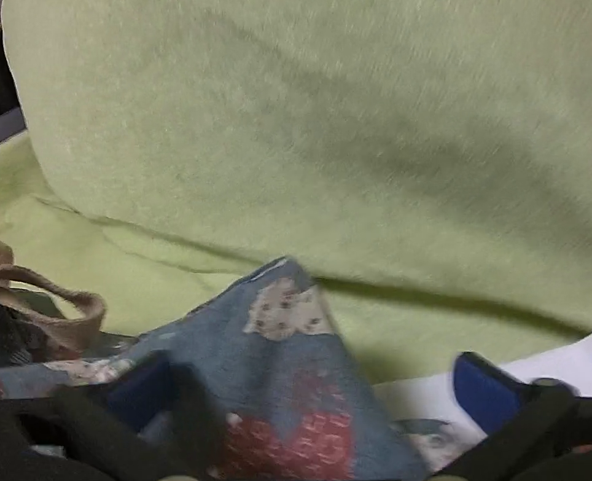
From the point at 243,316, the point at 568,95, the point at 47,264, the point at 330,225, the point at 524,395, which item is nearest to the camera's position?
the point at 524,395

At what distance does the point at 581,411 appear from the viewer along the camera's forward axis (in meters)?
0.073

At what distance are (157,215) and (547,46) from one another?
10.60 inches

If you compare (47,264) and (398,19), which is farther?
(47,264)

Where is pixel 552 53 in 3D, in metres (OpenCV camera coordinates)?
(0.073, -0.055, 0.109)

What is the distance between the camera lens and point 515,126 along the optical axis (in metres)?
0.128

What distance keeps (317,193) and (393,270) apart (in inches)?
1.87

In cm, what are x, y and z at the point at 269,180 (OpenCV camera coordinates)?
(-1.3, -2.9, 21.6)

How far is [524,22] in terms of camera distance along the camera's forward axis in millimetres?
110

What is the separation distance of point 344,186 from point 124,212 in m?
0.233

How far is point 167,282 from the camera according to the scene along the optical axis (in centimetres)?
32.3

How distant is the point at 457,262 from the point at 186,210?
0.175 meters

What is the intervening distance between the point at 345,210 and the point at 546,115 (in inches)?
3.80

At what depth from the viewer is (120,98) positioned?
289mm

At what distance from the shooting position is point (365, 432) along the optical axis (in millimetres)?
137

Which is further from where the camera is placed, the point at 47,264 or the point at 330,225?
the point at 47,264

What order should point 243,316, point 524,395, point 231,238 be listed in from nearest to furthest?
1. point 524,395
2. point 243,316
3. point 231,238

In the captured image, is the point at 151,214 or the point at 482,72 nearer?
the point at 482,72

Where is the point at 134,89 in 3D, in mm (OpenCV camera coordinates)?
(-105, -97, 270)

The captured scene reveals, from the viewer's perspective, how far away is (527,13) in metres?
0.108

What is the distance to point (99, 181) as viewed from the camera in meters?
0.372

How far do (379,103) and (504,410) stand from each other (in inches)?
4.38

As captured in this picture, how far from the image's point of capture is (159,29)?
22.1 cm
